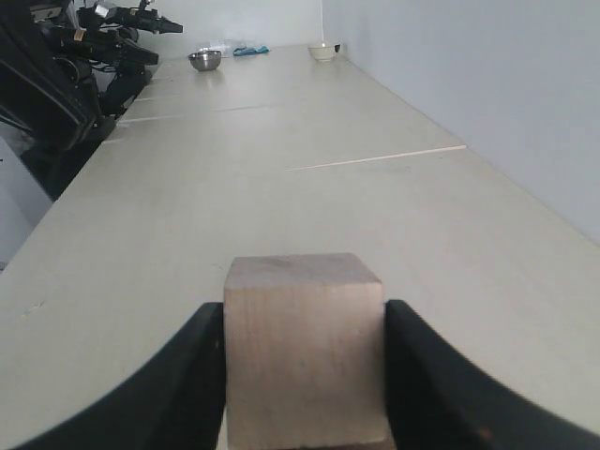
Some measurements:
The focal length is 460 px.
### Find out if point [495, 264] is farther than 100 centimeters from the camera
no

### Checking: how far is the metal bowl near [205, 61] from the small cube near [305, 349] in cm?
169.1 centimeters

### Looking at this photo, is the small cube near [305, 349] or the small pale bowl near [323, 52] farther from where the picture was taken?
the small pale bowl

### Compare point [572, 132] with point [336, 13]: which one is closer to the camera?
point [572, 132]

